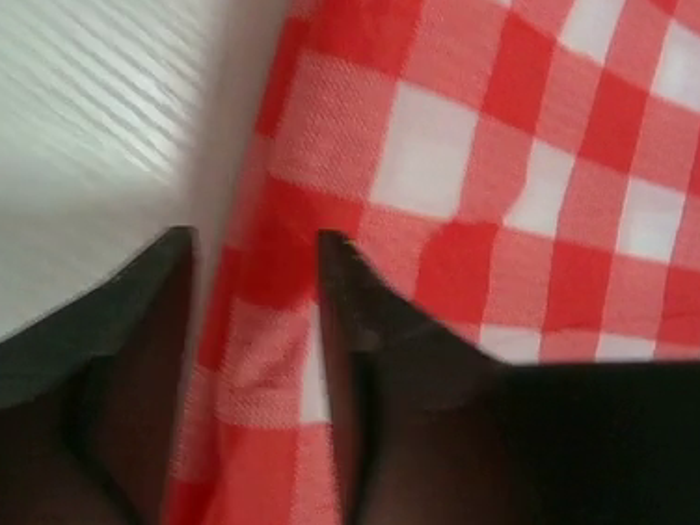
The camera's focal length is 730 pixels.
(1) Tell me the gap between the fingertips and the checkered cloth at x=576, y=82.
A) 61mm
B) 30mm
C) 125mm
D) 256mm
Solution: C) 125mm
